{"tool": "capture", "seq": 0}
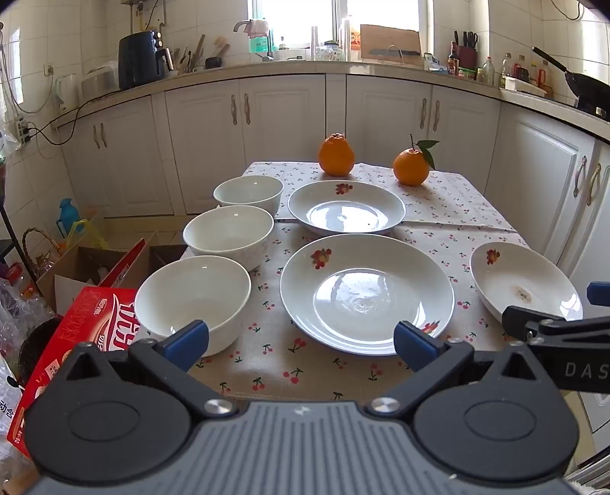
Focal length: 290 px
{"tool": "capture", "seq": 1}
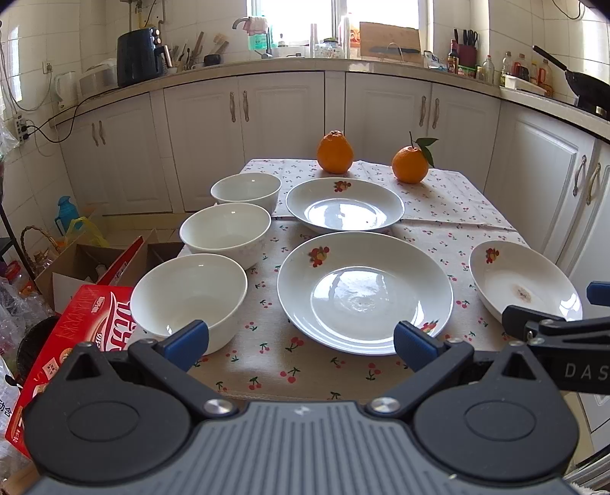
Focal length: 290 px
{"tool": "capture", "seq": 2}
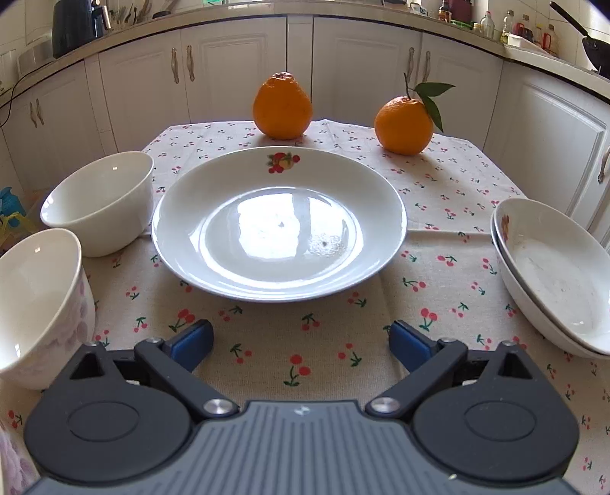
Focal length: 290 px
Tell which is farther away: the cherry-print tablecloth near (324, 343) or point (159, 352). The cherry-print tablecloth near (324, 343).
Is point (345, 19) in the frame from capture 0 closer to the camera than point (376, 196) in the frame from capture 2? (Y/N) N.
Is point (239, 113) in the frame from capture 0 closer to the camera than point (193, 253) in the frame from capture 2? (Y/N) N.
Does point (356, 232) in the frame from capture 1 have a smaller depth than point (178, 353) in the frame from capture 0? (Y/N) N.
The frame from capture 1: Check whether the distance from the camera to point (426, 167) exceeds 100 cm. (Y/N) N.
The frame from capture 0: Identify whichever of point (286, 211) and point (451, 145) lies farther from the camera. Point (451, 145).
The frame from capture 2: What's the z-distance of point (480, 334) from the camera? 15.6 cm.
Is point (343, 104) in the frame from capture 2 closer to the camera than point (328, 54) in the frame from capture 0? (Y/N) Y.
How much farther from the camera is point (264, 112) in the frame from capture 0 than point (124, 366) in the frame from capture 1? 106.4 cm.
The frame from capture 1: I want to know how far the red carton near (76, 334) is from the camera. 41.3 cm.
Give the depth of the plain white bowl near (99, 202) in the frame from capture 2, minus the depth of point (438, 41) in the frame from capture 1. -95.9 cm.
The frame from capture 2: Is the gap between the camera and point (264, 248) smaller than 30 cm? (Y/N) Y.
